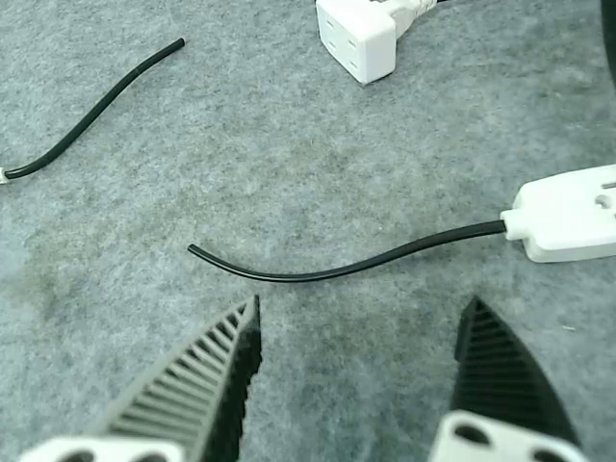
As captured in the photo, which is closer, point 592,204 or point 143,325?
point 592,204

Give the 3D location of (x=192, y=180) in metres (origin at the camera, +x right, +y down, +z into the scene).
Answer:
(-0.056, -0.025, 0.213)

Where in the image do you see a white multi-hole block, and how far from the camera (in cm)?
(361,33), 20.0 cm

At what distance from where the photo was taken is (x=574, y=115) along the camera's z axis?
0.625ft

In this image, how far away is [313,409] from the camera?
155 millimetres

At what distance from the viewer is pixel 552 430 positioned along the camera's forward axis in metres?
0.070

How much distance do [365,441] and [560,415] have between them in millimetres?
87

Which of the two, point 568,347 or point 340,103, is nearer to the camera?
point 568,347

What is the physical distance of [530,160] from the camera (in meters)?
0.184

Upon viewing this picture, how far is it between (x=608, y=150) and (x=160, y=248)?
19.7 cm

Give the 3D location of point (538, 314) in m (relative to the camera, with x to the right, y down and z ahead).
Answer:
(0.083, 0.029, 0.156)

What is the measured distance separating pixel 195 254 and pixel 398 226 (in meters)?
0.088

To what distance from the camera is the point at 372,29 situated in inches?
7.87

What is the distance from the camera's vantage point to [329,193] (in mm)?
195

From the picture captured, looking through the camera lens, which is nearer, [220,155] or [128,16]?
[220,155]

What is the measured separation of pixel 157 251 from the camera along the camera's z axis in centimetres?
19.8

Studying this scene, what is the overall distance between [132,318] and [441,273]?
129mm

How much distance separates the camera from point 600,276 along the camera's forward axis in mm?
158
